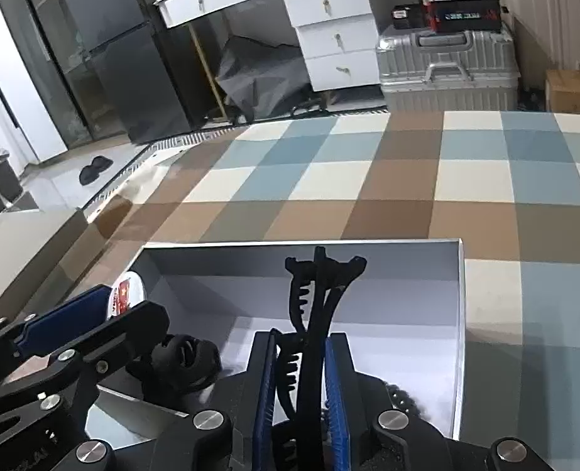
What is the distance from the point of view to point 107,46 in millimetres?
1732

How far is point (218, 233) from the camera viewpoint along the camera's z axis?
1.092 feet

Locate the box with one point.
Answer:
[456, 311]

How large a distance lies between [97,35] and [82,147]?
1.062 meters

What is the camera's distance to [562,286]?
0.188 meters

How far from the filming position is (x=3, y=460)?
0.068 meters

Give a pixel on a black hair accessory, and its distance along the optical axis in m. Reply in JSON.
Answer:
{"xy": [184, 355], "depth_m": 0.198}

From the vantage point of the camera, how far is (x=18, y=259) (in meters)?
0.328

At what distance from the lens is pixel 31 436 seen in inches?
2.98

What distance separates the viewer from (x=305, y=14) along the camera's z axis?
136.6 cm

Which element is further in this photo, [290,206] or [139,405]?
[290,206]

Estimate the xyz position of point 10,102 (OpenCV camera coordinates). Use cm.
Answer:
(-225.2, -108.0, 239.3)

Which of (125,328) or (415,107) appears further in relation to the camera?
(415,107)

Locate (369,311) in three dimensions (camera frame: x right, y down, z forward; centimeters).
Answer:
(4.3, 4.1, 20.4)

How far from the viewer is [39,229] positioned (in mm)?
366

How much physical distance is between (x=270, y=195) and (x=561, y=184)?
25.6cm

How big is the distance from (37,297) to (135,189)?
7.35 inches

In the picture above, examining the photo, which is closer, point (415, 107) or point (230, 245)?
point (230, 245)

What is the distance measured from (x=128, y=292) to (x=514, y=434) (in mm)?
190
